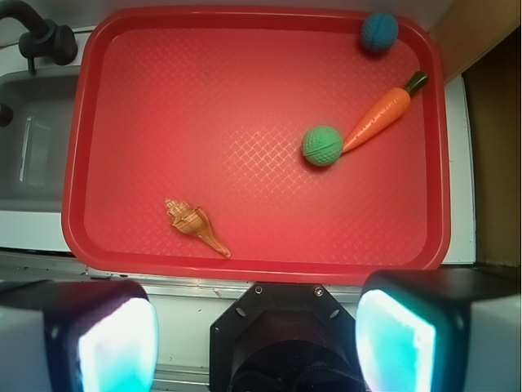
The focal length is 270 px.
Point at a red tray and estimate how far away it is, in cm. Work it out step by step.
Location: (245, 49)
Opposite edges: (71, 136), (447, 152)
Size in pixels = √((447 − 71)² + (152 − 136)²) = 376 px
Physical size ≈ 41.7 cm
Depth = focal length × physical size / size in pixels = 270 × 41.7 / 376 = 29.9 cm
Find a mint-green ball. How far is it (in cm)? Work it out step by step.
Location: (322, 146)
Opposite edges: (322, 126), (322, 166)
Size in pixels = 166 − 126 = 40 px
Physical size ≈ 4.0 cm
Depth = focal length × physical size / size in pixels = 270 × 4.0 / 40 = 27.0 cm
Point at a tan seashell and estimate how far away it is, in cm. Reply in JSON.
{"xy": [196, 228], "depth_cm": 28.1}
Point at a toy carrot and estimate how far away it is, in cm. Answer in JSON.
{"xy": [377, 122], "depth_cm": 28.3}
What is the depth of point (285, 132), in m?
0.301
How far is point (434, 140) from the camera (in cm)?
28.7
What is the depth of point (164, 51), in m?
0.313
